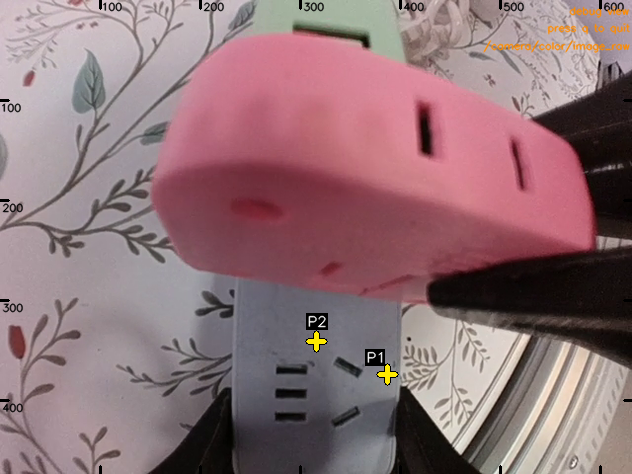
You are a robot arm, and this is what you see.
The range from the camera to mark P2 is 8 cm.
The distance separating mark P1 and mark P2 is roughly 2 cm.
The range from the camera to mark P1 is 8 cm.
